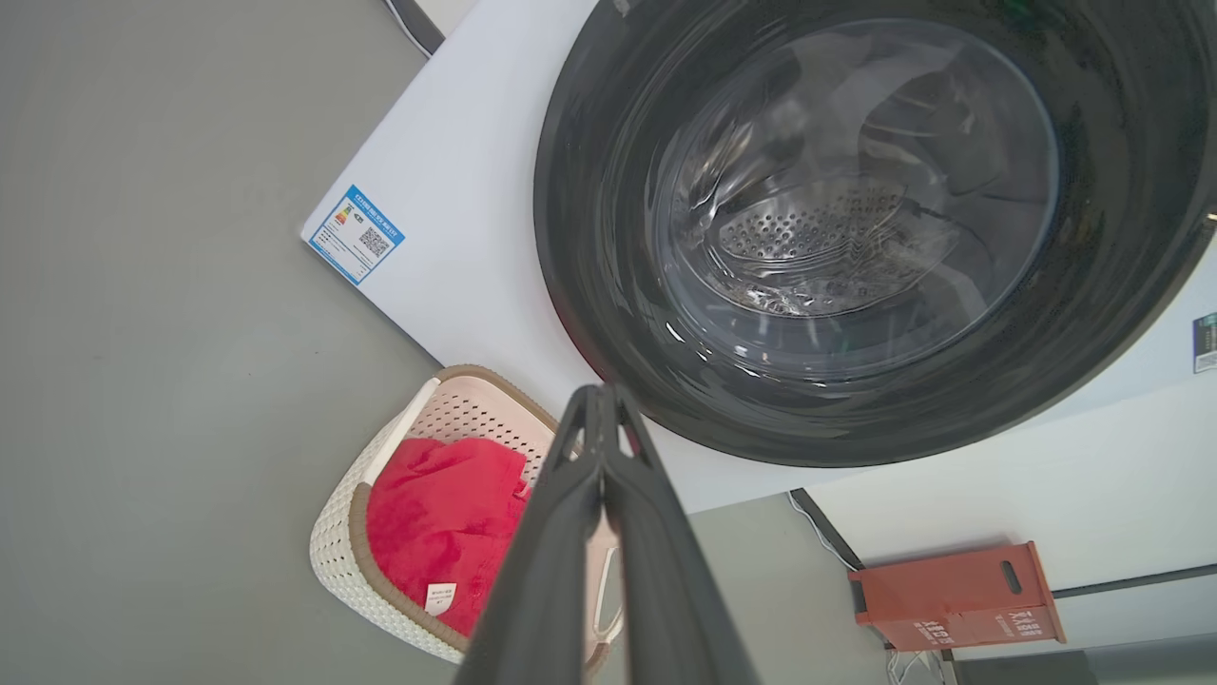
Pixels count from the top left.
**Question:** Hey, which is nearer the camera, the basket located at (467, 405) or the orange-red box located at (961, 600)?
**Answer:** The closer one is the basket.

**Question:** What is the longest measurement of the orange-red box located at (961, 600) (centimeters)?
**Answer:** My estimate is 53.7 cm.

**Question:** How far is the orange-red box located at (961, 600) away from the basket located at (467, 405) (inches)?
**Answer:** 64.7 in or so.

